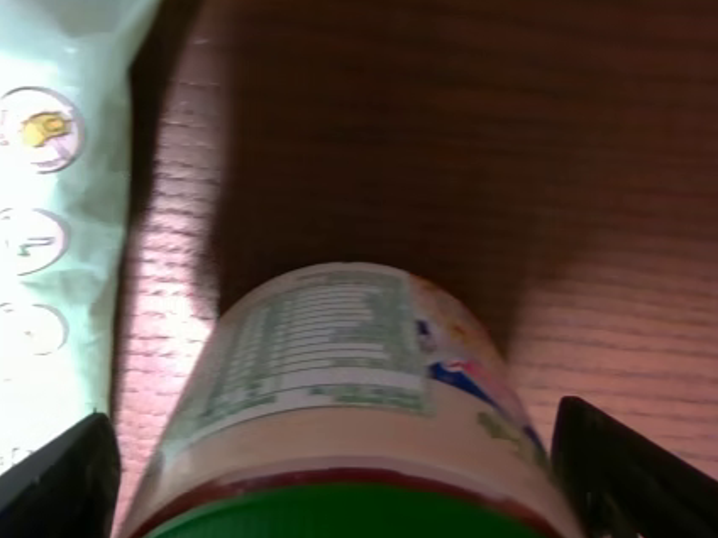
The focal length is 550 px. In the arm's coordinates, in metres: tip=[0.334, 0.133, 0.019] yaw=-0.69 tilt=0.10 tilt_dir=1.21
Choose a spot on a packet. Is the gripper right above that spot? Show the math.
Packet: at (26, 19)
Where the gripper would land: (328, 362)
Error right in the image ≈ -0.042 m
Error up in the image ≈ 0.070 m
Image right, in the arm's axes = (cos(yaw), sin(yaw)) = (cos(-0.69), sin(-0.69)) = (0.771, -0.637)
Image up, in the arm's axes = (-sin(yaw), cos(yaw)) = (0.637, 0.771)
Move = error right * image right + error up * image up = -0.042 * (0.771, -0.637) + 0.070 * (0.637, 0.771) = (0.012, 0.081) m
Goal = tip + move = (0.334, 0.133) + (0.012, 0.081) = (0.346, 0.214) m
Length of the move = sqrt(0.012^2 + 0.081^2) = 0.082 m
Lined up (within 0.02 m)? 0.082 >= 0.02, so no
